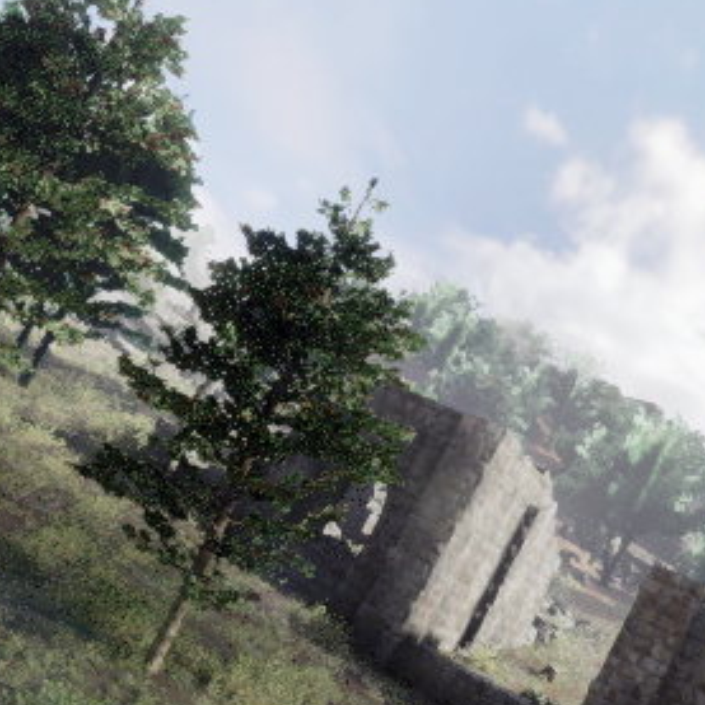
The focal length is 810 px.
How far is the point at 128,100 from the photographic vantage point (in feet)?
62.5

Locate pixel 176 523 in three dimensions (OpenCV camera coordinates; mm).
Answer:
(-4473, 4490, 20525)

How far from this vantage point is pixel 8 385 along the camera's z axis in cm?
2840

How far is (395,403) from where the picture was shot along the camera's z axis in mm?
22908

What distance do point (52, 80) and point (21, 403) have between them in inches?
458

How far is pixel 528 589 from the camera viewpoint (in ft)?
90.7

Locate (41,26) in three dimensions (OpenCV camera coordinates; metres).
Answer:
(-7.00, -6.99, 20.90)

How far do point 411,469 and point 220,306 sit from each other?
11436mm

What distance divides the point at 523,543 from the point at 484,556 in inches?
68.9

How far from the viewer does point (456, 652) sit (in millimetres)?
23744

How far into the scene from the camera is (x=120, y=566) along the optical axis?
15855 millimetres

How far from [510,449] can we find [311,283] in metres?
10.5

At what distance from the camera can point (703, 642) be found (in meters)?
17.0

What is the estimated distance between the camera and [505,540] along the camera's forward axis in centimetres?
2418

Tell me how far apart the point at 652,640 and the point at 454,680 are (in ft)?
15.9

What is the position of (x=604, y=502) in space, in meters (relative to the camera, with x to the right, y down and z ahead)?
(18.75, 11.41, 58.83)

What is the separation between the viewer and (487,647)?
86.0 ft
